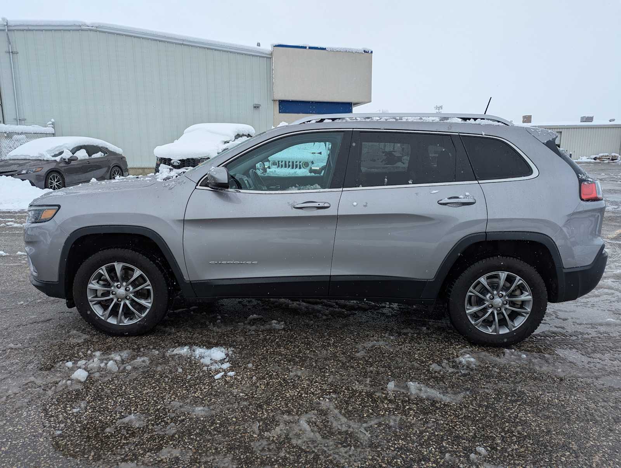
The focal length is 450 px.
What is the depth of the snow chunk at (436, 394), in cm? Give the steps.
Edges: (406, 384), (459, 401)
Real size: about 36.3 cm
Size in pixels = sqrt((459 - 406)^2 + (401 - 384)^2) = 56 px
Distance = focal length * real size / size in pixels = 450 * 36.3 / 56 = 291.7 cm
